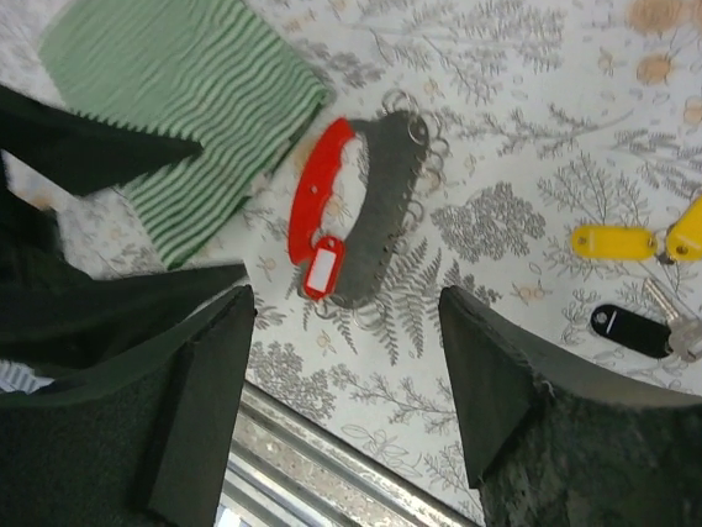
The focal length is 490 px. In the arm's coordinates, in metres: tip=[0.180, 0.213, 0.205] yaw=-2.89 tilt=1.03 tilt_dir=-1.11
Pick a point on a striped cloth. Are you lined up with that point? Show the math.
Striped cloth: pixel (157, 48)
Where the gripper would land if lowered straight down: (445, 295)
Gap right in the image ≈ -0.246 m
Gap up in the image ≈ 0.219 m
Image right, in the arm's axes = (cos(yaw), sin(yaw)) = (cos(-2.89), sin(-2.89)) = (-0.969, -0.249)
Image up, in the arm's axes = (-sin(yaw), cos(yaw)) = (0.249, -0.969)
Move = gap right · image right + gap up · image up = -0.246 · (-0.969, -0.249) + 0.219 · (0.249, -0.969) = (0.293, -0.151) m
Target = tip + move = (0.180, 0.213) + (0.293, -0.151) = (0.473, 0.062) m
Length of the move = √(0.293² + (-0.151)²) = 0.330 m
Lined up (within 0.02 m)? 0.330 ≥ 0.02, so no
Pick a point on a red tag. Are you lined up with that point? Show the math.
Red tag: pixel (330, 249)
Where the gripper would land if lowered straight down: (445, 295)
Gap right in the image ≈ -0.083 m
Gap up in the image ≈ 0.034 m
Image right, in the arm's axes = (cos(yaw), sin(yaw)) = (cos(-2.89), sin(-2.89)) = (-0.969, -0.249)
Image up, in the arm's axes = (-sin(yaw), cos(yaw)) = (0.249, -0.969)
Move = gap right · image right + gap up · image up = -0.083 · (-0.969, -0.249) + 0.034 · (0.249, -0.969) = (0.089, -0.012) m
Target = tip + move = (0.180, 0.213) + (0.089, -0.012) = (0.269, 0.201) m
Length of the move = √(0.089² + (-0.012)²) = 0.090 m
Lined up (within 0.02 m)? 0.090 ≥ 0.02, so no
